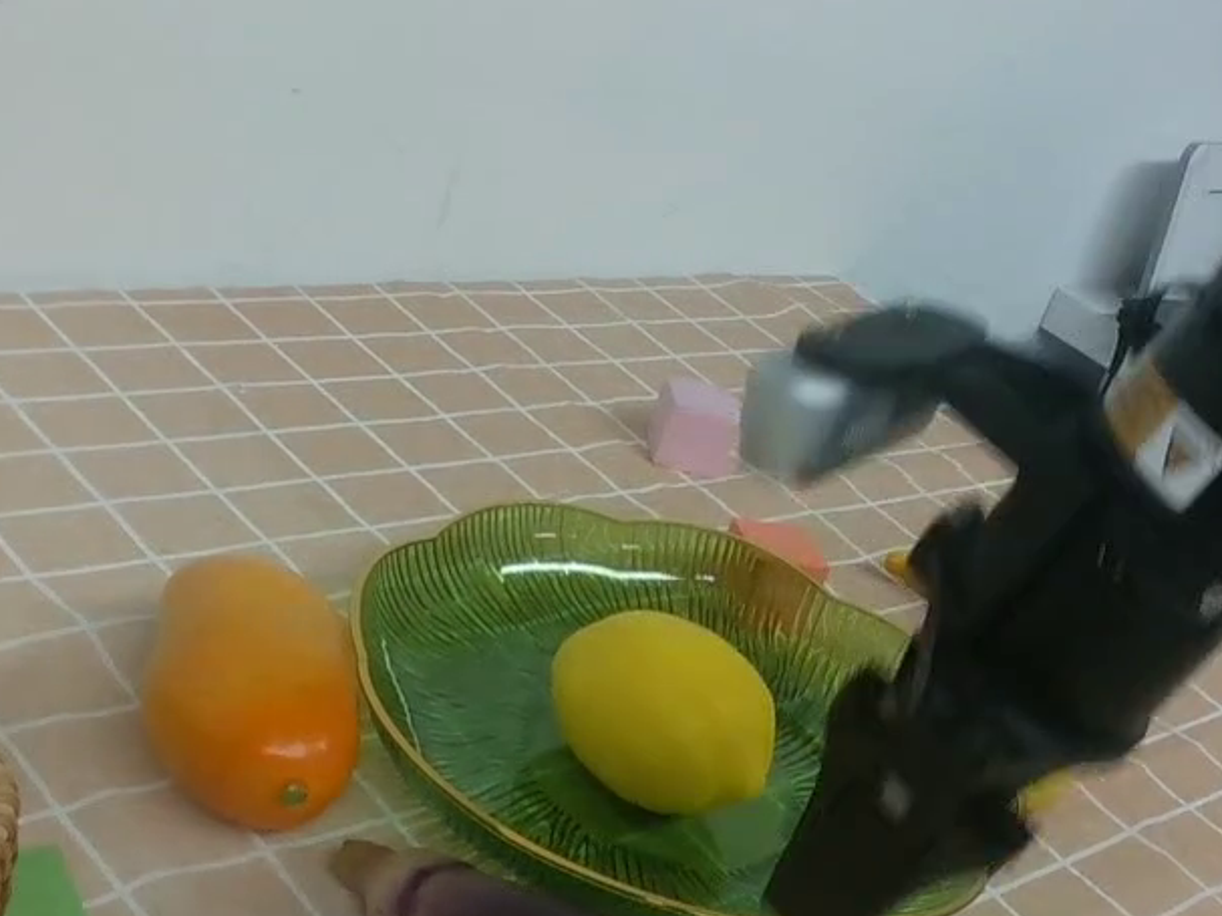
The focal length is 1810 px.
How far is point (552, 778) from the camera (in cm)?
67.9
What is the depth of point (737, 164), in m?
1.178
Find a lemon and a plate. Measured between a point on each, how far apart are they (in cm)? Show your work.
Lemon: at (667, 713), depth ≈ 64.8 cm
Plate: at (478, 592), depth ≈ 73.2 cm
Difference across the image ≈ 8.8 cm
Depth difference = 73.2 - 64.8 = 8.4 cm
Straight-line distance = √(difference across the image² + depth difference²) = √(8.8² + 8.4²) = 12.2 cm
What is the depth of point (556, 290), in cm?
112.8
